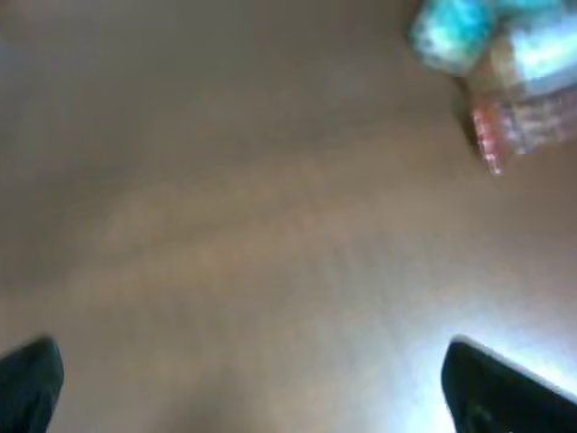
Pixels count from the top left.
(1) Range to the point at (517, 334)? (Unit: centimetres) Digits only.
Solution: 38.0
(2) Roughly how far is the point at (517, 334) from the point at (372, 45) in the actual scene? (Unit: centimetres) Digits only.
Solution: 33.8
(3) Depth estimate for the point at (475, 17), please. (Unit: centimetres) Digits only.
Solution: 43.5
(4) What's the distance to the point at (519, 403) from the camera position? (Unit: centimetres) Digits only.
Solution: 7.3
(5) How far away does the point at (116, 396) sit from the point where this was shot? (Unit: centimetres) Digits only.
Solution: 34.7
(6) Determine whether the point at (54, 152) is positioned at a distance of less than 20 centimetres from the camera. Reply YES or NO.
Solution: NO
